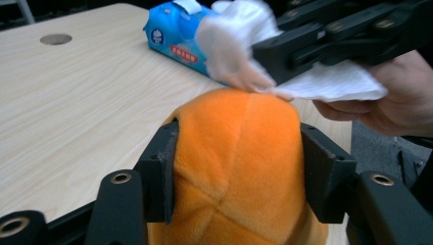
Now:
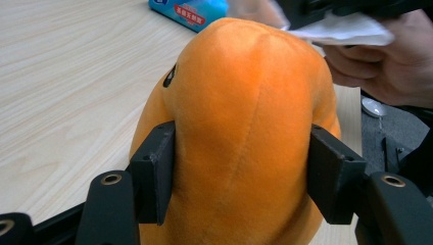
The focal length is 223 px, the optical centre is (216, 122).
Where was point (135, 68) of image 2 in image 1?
[132, 110]
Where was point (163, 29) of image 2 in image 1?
[161, 67]
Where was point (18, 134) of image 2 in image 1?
[25, 182]
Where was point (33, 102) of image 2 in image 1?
[39, 150]
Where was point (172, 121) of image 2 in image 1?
on the gripper
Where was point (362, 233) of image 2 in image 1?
on the gripper
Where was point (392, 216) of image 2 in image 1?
on the gripper
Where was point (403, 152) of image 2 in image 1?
[422, 166]
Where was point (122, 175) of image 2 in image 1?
on the gripper
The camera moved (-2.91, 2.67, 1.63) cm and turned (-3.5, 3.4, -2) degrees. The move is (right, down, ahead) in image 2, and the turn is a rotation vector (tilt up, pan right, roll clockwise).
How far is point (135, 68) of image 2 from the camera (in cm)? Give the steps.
In image 1: (132, 110)
Lens distortion: small
With the camera's turn undone = (132, 110) rotated by (3.5, -3.4, 2) degrees = (117, 93)
Disparity in y = 93 - 68 = 25 px
Pixels from centre = 93 - 122 = -29 px
Depth = (focal length · move down - pixels from centre · move ahead) / disparity = (223 · 2.67 - (-29) · 1.63) / 25 = (595.41 - (-47.27)) / 25 = 642.68 / 25 = 25.7 cm
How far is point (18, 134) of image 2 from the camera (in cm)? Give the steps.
In image 1: (25, 182)
Lens distortion: small
With the camera's turn undone = (25, 182) rotated by (3.5, -3.4, 2) degrees = (2, 163)
Disparity in y = 163 - 134 = 29 px
Pixels from centre = 163 - 122 = 41 px
Depth = (focal length · move down - pixels from centre · move ahead) / disparity = (223 · 2.67 - 41 · 1.63) / 29 = (595.41 - 66.83) / 29 = 528.58 / 29 = 18.2 cm
